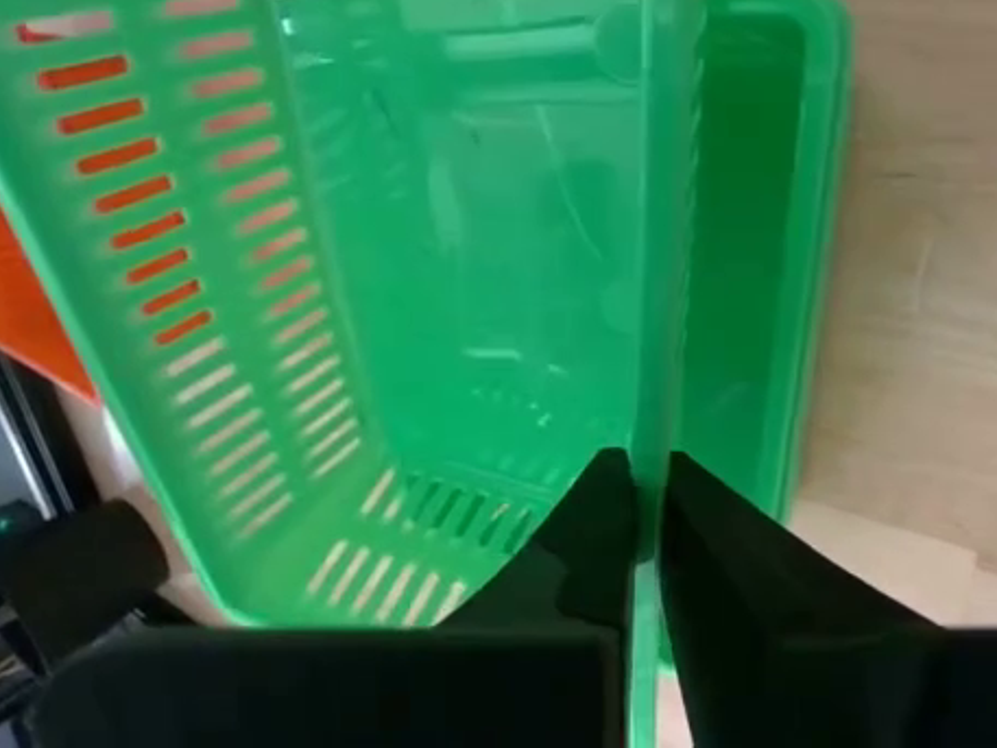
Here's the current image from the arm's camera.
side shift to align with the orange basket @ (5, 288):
Left 11.9 inches.
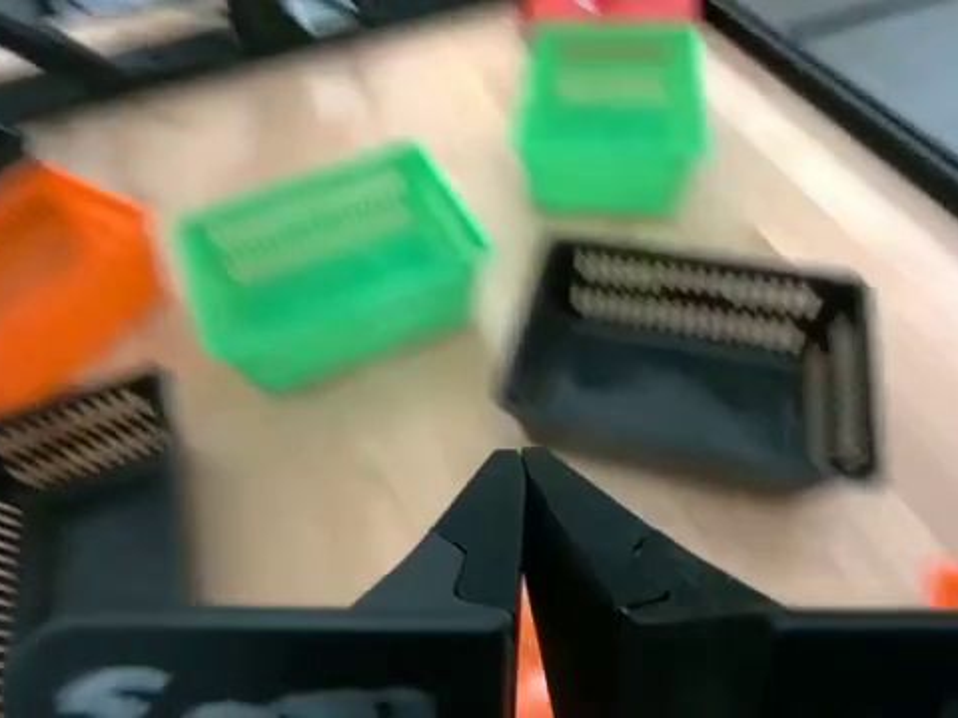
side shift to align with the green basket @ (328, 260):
Left 3.4 inches.
